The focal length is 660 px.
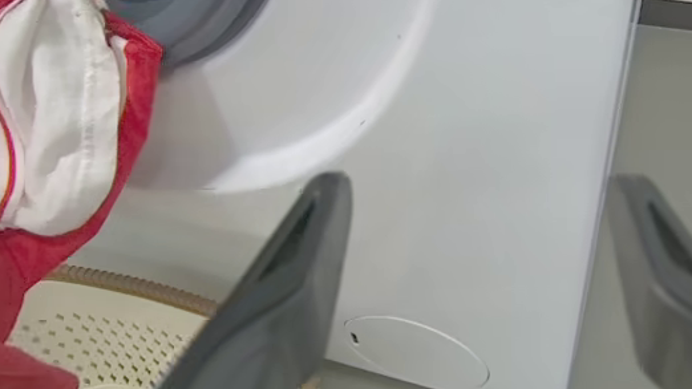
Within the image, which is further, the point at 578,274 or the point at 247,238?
the point at 247,238

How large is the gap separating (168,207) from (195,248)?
4.7 cm

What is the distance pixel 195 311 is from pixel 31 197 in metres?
0.153

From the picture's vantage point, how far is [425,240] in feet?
1.240

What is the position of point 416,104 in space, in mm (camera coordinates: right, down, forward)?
(32, -42, 295)

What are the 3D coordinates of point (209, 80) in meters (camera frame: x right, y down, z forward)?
(-0.075, -0.065, 0.381)

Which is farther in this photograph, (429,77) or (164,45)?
(164,45)

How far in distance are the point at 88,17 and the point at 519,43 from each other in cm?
22.7

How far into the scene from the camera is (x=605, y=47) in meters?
0.232

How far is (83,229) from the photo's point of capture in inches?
15.42

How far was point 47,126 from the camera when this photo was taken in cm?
37.1

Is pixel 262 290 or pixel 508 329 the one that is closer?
pixel 262 290

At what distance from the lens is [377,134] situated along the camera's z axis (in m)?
0.321

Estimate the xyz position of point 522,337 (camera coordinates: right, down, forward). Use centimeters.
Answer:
(11.6, 9.5, 42.3)

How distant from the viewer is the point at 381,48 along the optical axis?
29.9 centimetres

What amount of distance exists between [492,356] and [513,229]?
0.156 m

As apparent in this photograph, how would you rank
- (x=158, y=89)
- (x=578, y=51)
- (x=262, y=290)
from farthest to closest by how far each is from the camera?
(x=158, y=89)
(x=578, y=51)
(x=262, y=290)

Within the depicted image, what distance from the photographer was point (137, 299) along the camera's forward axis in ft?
1.708

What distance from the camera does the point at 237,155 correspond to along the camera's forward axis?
0.416 meters

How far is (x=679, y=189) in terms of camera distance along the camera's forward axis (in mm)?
661

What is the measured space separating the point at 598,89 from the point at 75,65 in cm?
26.9

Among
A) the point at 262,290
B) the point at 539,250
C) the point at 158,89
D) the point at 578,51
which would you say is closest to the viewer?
the point at 262,290

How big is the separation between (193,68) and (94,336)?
0.994 ft
